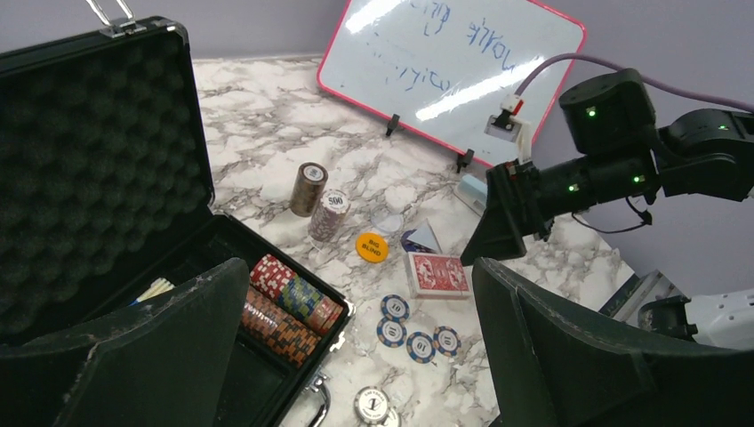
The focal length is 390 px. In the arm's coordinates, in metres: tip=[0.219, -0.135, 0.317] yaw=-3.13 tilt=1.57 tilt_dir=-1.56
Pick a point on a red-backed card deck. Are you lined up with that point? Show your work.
Red-backed card deck: pixel (438, 280)
Going straight down, the gripper lands: below the picture
Gap right in the picture ≈ 0.209 m
Gap up in the picture ≈ 0.202 m
Picture right, in the arm's axes = (cos(yaw), sin(yaw)) = (cos(-3.13), sin(-3.13)) = (-1.000, -0.012)
Picture up, in the arm's axes = (-sin(yaw), cos(yaw)) = (0.012, -1.000)
Move = gap right × picture right + gap up × picture up = 0.209 × (-1.000, -0.012) + 0.202 × (0.012, -1.000) = (-0.207, -0.205) m
Target = tip + move = (0.219, -0.135) + (-0.207, -0.205) = (0.012, -0.340) m
Distance to move = √((-0.207)² + (-0.205)²) = 0.291 m
Lined up (within 0.02 m)? 0.291 ≥ 0.02, so no
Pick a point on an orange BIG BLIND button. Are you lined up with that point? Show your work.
Orange BIG BLIND button: pixel (372, 249)
Going straight down, the gripper lands: below the picture
Gap right in the picture ≈ 0.116 m
Gap up in the picture ≈ 0.240 m
Picture right, in the arm's axes = (cos(yaw), sin(yaw)) = (cos(-3.13), sin(-3.13)) = (-1.000, -0.012)
Picture up, in the arm's axes = (-sin(yaw), cos(yaw)) = (0.012, -1.000)
Move = gap right × picture right + gap up × picture up = 0.116 × (-1.000, -0.012) + 0.240 × (0.012, -1.000) = (-0.113, -0.241) m
Target = tip + move = (0.219, -0.135) + (-0.113, -0.241) = (0.106, -0.376) m
Distance to move = √((-0.113)² + (-0.241)²) = 0.266 m
Lined up (within 0.02 m)? 0.266 ≥ 0.02, so no
